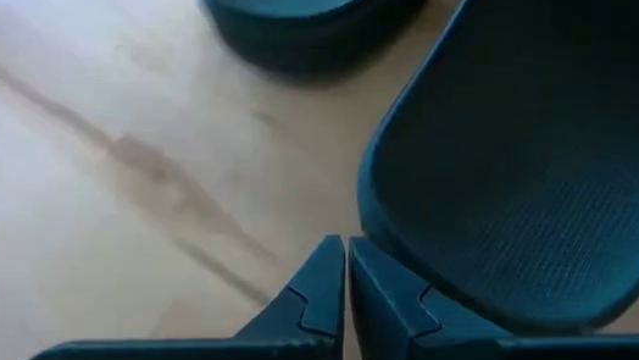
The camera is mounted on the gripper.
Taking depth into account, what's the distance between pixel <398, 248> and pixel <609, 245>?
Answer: 4.9 centimeters
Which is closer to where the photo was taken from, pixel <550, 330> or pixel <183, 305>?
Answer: Pixel <550, 330>
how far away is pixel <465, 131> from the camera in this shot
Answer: 11.0 centimeters
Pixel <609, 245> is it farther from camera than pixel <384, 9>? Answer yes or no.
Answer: No
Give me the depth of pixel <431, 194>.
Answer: 10.3 centimeters
